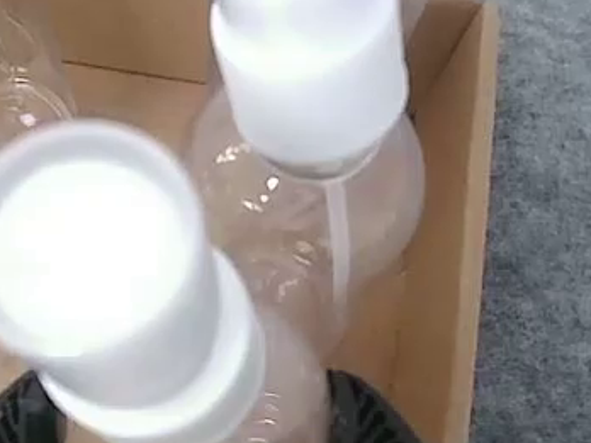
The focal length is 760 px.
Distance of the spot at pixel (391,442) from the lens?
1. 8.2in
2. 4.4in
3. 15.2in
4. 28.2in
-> 2.
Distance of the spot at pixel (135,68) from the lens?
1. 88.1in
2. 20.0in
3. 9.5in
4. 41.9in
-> 3.
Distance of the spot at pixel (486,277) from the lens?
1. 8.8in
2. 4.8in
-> 1.
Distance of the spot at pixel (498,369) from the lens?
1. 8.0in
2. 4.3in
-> 1.
